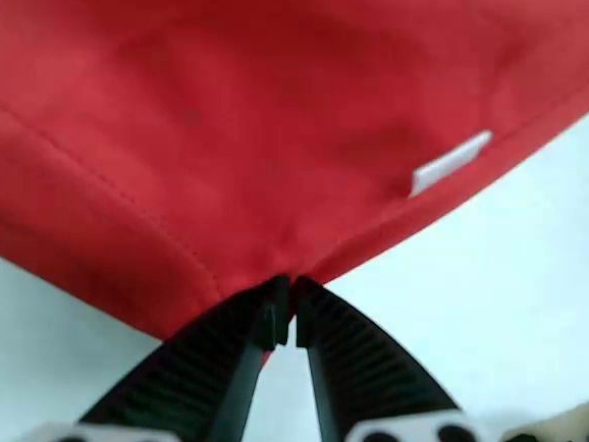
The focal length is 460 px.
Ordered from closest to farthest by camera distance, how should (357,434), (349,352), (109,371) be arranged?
(357,434)
(349,352)
(109,371)

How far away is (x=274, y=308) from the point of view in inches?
4.68

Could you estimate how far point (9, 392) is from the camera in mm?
125

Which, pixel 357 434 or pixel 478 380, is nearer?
pixel 357 434

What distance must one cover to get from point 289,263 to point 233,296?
19mm

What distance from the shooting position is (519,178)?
117mm

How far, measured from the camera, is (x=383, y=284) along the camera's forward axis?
5.02 inches

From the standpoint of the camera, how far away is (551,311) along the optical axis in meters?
0.142

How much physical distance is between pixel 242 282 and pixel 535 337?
9.5cm

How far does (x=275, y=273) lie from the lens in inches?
5.10

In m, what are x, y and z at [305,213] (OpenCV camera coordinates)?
(0.003, -0.002, 0.124)

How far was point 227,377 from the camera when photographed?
91 millimetres

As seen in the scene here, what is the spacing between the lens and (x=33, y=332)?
0.383ft

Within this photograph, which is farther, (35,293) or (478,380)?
(478,380)

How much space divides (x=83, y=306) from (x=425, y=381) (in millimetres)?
84

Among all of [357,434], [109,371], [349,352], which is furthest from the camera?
[109,371]

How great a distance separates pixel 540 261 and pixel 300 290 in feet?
0.228

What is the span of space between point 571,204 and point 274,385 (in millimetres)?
98

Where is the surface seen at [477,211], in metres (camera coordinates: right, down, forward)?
(0.048, -0.003, 0.119)

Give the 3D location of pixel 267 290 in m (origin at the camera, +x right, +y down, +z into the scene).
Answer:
(-0.007, 0.019, 0.123)

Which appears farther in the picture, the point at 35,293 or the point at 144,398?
the point at 35,293

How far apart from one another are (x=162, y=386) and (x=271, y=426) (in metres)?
0.072

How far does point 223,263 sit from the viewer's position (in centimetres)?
12.7
